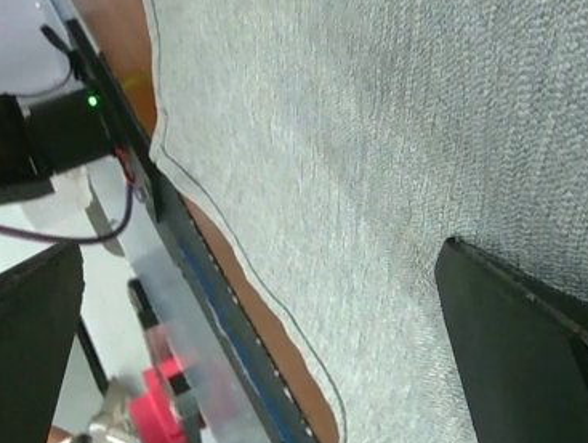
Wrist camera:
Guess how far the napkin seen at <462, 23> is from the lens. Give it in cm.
The camera is 11.8cm from the napkin seen at <462, 23>.
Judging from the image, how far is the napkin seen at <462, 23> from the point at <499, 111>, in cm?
Estimated: 1.8cm.
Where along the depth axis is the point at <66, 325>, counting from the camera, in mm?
Close to 135mm.
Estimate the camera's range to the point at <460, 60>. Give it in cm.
I'd say 12.2cm.
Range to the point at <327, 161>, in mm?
Close to 197mm.
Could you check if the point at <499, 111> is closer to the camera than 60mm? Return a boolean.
false
